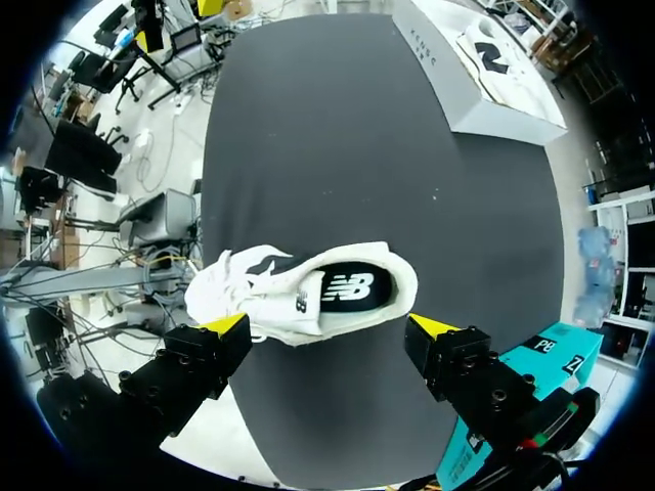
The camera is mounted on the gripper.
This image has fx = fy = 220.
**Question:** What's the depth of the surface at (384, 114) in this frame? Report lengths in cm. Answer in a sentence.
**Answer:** From the viewpoint of this photo, the surface at (384, 114) is 28.7 centimeters away.

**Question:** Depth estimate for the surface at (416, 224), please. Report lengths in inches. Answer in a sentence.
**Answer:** In camera coordinates, the surface at (416, 224) has a depth of 11.0 inches.

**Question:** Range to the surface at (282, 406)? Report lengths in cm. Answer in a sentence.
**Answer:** The distance between the lens and the surface at (282, 406) is 27.7 centimeters.

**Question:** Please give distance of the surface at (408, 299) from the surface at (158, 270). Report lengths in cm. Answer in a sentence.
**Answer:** distance from the surface at (408, 299) to the surface at (158, 270) is roughly 112.5 centimeters

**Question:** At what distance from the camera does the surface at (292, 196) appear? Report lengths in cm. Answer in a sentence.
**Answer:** In this image, the depth of the surface at (292, 196) is roughly 28.8 centimeters.

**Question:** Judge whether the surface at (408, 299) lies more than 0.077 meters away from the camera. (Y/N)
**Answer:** Y

